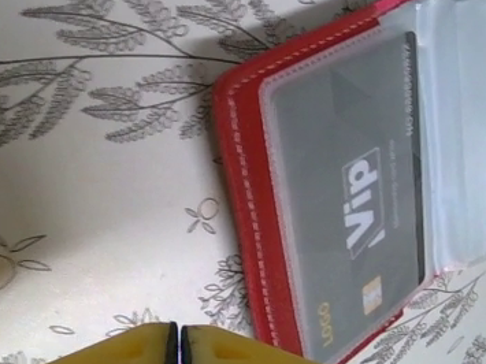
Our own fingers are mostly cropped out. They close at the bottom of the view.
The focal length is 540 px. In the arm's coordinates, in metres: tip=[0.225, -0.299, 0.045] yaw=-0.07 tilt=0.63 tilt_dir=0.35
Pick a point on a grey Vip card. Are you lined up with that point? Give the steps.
Grey Vip card: at (351, 221)
Spot straight below the gripper: (103, 284)
Gap right in the image ~ 0.071 m
Gap up in the image ~ 0.004 m
Image right, in the arm's axes = (cos(yaw), sin(yaw)) = (cos(-0.07), sin(-0.07)) = (0.998, -0.070)
Image up, in the arm's axes = (-sin(yaw), cos(yaw)) = (0.070, 0.998)
Move = gap right * image right + gap up * image up = 0.071 * (0.998, -0.070) + 0.004 * (0.070, 0.998) = (0.071, -0.001) m
Goal = tip + move = (0.225, -0.299) + (0.071, -0.001) = (0.296, -0.300) m
Distance to move = sqrt(0.071**2 + (-0.001)**2) = 0.071 m
Lined up (within 0.02 m)? 0.071 >= 0.02, so no
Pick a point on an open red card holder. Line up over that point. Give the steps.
Open red card holder: at (245, 179)
Spot straight below the gripper: (103, 284)
Gap right in the image ~ 0.033 m
Gap up in the image ~ 0.021 m
Image right, in the arm's axes = (cos(yaw), sin(yaw)) = (cos(-0.07), sin(-0.07)) = (0.998, -0.070)
Image up, in the arm's axes = (-sin(yaw), cos(yaw)) = (0.070, 0.998)
Move = gap right * image right + gap up * image up = 0.033 * (0.998, -0.070) + 0.021 * (0.070, 0.998) = (0.034, 0.019) m
Goal = tip + move = (0.225, -0.299) + (0.034, 0.019) = (0.259, -0.280) m
Distance to move = sqrt(0.034**2 + 0.019**2) = 0.039 m
Lined up before moving (within 0.02 m)? 0.039 >= 0.02, so no
